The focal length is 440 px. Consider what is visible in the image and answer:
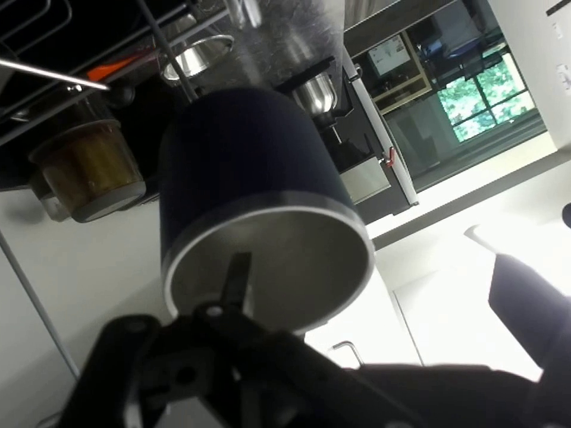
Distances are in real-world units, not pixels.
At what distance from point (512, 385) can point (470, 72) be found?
16.469ft

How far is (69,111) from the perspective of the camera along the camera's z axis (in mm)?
523

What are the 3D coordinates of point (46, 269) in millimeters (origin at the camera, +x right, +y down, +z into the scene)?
(-354, 82, 654)

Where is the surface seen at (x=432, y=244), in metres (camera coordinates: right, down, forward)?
(1.459, 0.298, 4.292)

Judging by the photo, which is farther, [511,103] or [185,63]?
[511,103]

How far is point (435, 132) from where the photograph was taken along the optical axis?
4.771 meters

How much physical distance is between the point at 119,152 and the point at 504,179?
14.149ft

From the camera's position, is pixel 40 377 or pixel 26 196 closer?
pixel 40 377

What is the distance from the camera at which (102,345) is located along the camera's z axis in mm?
101

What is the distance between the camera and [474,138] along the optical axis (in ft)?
15.255

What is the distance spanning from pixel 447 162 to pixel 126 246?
14.645ft

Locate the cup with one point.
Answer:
[253,154]

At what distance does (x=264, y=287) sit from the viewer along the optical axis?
217 millimetres

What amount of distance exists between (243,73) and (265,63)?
0.198 ft

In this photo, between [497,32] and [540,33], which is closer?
[540,33]

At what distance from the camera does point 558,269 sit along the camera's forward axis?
3.297 meters

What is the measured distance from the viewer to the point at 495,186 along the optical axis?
4155 millimetres

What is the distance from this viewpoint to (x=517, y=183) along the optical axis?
3.968m
